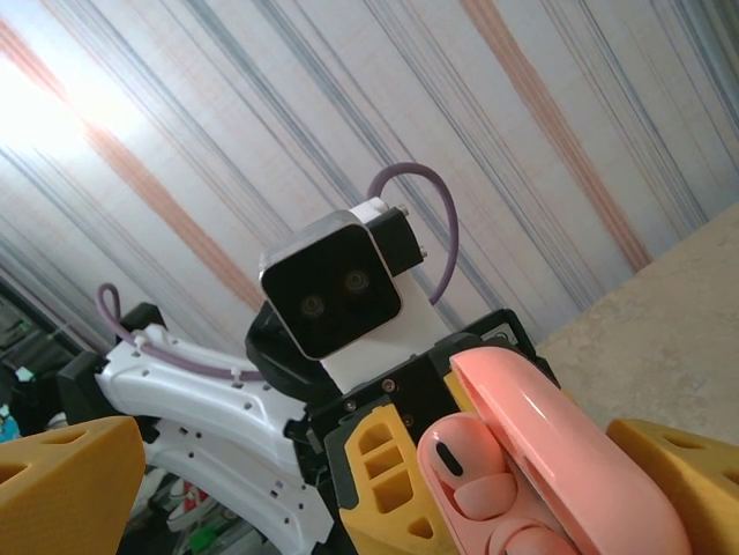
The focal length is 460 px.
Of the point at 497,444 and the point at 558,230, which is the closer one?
the point at 497,444

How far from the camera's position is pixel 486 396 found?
9.5 centimetres

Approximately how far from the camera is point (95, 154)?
0.66 meters

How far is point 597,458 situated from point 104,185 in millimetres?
753

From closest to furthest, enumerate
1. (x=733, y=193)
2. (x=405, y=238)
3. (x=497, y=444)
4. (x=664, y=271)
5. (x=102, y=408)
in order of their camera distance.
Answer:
(x=497, y=444) < (x=405, y=238) < (x=102, y=408) < (x=664, y=271) < (x=733, y=193)

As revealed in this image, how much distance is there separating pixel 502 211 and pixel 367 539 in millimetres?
656

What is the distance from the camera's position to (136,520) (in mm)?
1129

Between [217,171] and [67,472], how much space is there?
651 millimetres

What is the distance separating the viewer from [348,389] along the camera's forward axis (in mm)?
180

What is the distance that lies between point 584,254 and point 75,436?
77.1 cm

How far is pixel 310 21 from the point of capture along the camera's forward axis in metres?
0.62

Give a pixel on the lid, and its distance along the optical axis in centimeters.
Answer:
(566,451), 7.6 centimeters

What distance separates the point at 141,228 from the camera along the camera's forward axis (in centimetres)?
69.2

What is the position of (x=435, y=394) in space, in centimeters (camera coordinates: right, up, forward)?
(2.5, -4.4, 16.8)

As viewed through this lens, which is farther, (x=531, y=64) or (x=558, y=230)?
(x=558, y=230)

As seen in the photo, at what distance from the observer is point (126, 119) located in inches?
25.44

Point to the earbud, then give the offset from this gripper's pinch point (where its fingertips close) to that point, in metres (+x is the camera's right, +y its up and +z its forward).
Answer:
(462, 463), offset (0.020, -0.006, 0.002)

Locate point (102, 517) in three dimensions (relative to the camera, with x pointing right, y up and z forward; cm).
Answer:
(-4.8, -4.4, 8.2)

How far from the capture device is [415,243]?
17.2 centimetres
